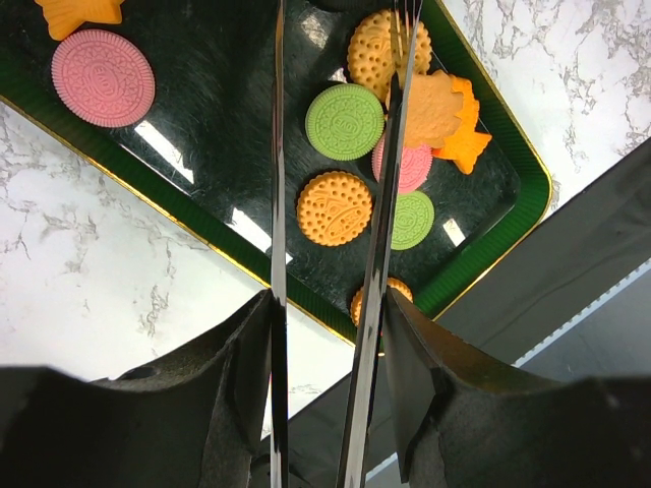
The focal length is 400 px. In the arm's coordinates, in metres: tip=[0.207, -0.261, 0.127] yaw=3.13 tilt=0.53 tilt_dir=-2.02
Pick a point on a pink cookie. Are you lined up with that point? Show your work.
Pink cookie: pixel (103, 76)
Spot straight below the gripper: (285, 204)
Offset right in the image ~ -0.087 m
Offset up in the image ~ 0.076 m
Image right, in the arm's axes = (cos(yaw), sin(yaw)) = (cos(3.13), sin(3.13)) = (-1.000, 0.012)
Image up, in the arm's axes = (-sin(yaw), cos(yaw)) = (-0.012, -1.000)
Move = offset right * image right + offset up * image up = -0.087 * (-1.000, 0.012) + 0.076 * (-0.012, -1.000) = (0.086, -0.077) m
Goal = tip + move = (0.207, -0.261) + (0.086, -0.077) = (0.293, -0.338) m
Length of the move = sqrt(0.086**2 + (-0.077)**2) = 0.115 m
Lined up (within 0.02 m)? 0.115 >= 0.02, so no
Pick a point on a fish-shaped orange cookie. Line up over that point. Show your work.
Fish-shaped orange cookie: pixel (64, 15)
Spot straight below the gripper: (285, 204)
Offset right in the image ~ -0.096 m
Offset up in the image ~ 0.101 m
Image right, in the arm's axes = (cos(yaw), sin(yaw)) = (cos(3.13), sin(3.13)) = (-1.000, 0.012)
Image up, in the arm's axes = (-sin(yaw), cos(yaw)) = (-0.012, -1.000)
Move = offset right * image right + offset up * image up = -0.096 * (-1.000, 0.012) + 0.101 * (-0.012, -1.000) = (0.095, -0.102) m
Goal = tip + move = (0.207, -0.261) + (0.095, -0.102) = (0.302, -0.363) m
Length of the move = sqrt(0.095**2 + (-0.102)**2) = 0.139 m
Lined up already (within 0.02 m)? 0.139 >= 0.02, so no
